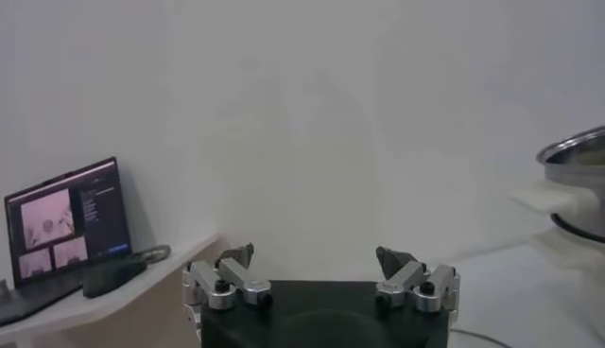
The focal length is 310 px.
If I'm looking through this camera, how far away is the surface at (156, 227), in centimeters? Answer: about 79.4 centimeters
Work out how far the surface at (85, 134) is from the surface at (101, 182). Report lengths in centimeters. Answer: about 13.9 centimeters
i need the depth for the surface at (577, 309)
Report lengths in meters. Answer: about 0.393 meters
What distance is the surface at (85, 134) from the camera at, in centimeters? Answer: about 81.6 centimeters
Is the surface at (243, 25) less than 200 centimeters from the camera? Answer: yep
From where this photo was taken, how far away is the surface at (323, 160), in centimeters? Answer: about 67.6 centimeters
